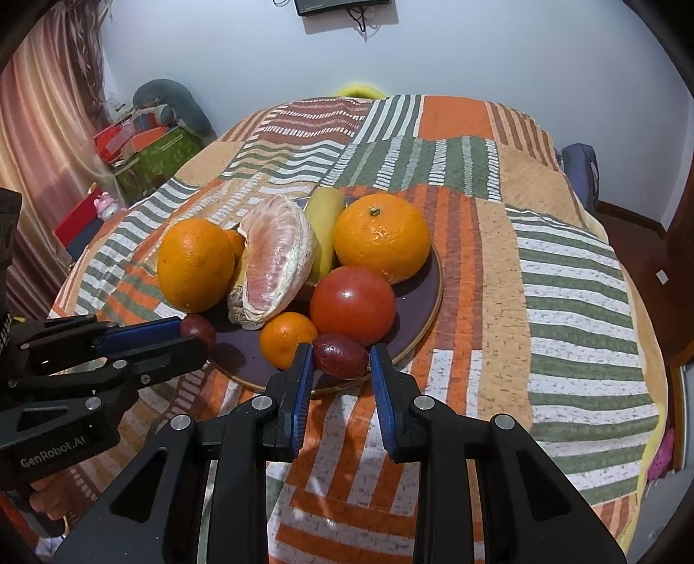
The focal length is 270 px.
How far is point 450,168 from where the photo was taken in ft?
0.86

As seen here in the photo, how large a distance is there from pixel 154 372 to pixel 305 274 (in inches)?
3.76

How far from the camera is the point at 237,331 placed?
17.5 cm

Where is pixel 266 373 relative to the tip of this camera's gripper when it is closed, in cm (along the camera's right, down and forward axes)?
(-4.3, 1.3, 1.6)

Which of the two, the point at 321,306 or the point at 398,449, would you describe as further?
the point at 321,306

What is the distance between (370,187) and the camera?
0.28 metres

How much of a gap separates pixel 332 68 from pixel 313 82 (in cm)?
12.0

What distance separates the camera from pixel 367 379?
14.3 centimetres

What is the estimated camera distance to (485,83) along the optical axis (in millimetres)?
770

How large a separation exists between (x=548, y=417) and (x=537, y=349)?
0.149ft

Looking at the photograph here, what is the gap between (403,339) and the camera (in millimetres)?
150

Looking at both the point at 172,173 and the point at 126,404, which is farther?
the point at 172,173

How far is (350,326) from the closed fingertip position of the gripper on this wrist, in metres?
0.02

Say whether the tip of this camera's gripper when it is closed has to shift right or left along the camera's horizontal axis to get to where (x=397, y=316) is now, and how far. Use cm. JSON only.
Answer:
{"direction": "right", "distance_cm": 3.6}

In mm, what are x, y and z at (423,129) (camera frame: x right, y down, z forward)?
(124, -234, 333)

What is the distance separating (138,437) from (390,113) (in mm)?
552

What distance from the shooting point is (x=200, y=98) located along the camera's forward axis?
3.589 ft

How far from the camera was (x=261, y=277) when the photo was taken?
14.5cm

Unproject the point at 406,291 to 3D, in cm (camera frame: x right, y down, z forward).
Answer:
(4.6, 0.3, 18.1)

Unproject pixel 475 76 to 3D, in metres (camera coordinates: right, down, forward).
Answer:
(0.576, -0.897, 0.762)

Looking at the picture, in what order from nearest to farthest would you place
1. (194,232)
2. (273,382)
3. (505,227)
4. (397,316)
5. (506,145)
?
(273,382)
(194,232)
(397,316)
(505,227)
(506,145)

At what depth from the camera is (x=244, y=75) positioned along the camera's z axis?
982 mm

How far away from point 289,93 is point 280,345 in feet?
4.44

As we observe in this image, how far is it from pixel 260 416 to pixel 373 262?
115mm

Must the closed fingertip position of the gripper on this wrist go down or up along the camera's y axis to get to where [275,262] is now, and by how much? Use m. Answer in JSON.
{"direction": "up", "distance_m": 0.050}

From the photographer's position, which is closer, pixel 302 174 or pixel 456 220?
pixel 456 220

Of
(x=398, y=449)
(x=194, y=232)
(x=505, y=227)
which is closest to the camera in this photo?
(x=398, y=449)
